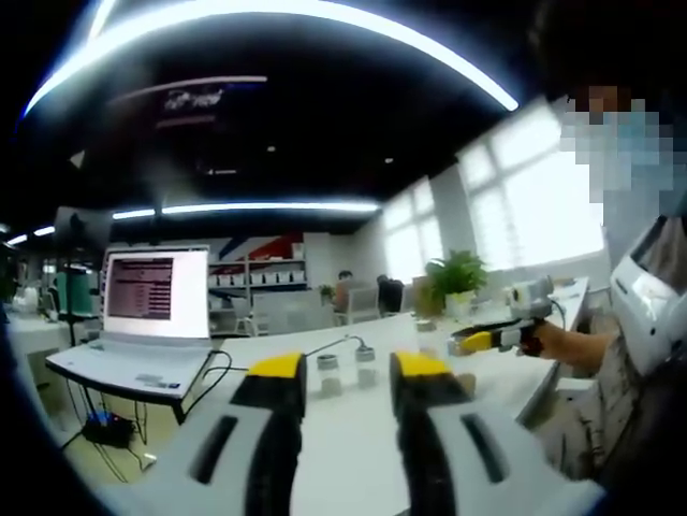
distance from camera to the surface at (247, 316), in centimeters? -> roughly 323.0 cm
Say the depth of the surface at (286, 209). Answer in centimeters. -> roughly 494.1 cm
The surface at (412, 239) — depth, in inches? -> roughly 157.3 in
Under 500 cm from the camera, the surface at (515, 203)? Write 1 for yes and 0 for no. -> 1
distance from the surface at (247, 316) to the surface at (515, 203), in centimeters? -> roughly 408.9 cm
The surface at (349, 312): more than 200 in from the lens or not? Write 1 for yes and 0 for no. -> 0
